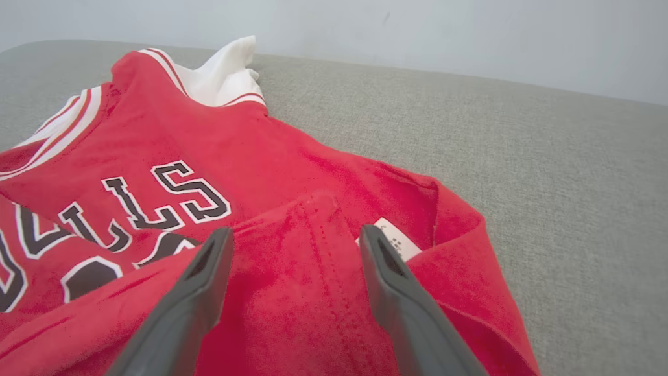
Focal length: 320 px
In camera coordinates, pixel <299, 270> has a depth of 14 cm.
The camera sees pixel <512, 163> at a depth of 22 cm.
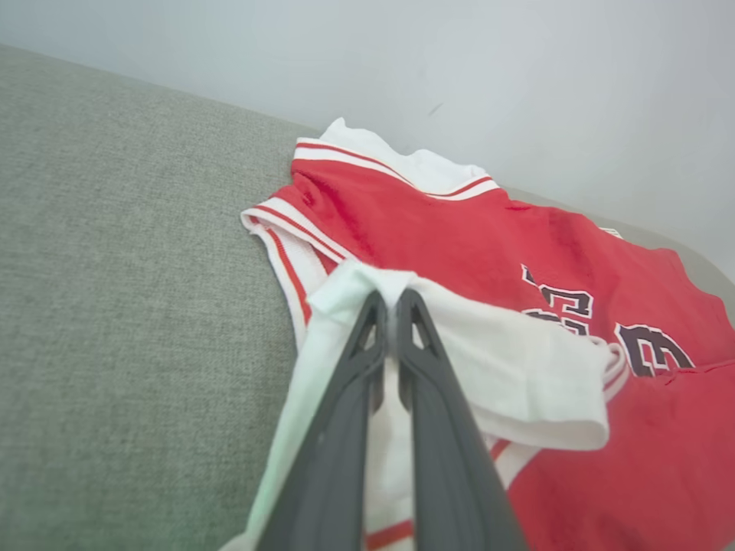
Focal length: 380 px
In camera coordinates, pixel <526, 50> has a depth of 41 cm.
The camera sees pixel <270, 187> at a depth of 21 cm.
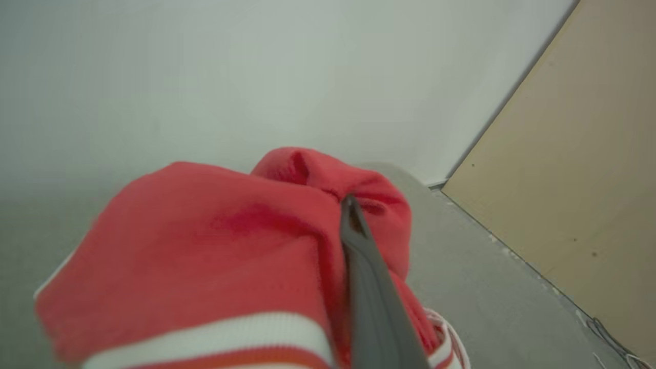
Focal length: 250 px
In camera coordinates, pixel <206, 142> has a depth of 42 cm.
The camera sees pixel <242, 92> at a depth of 40 cm.
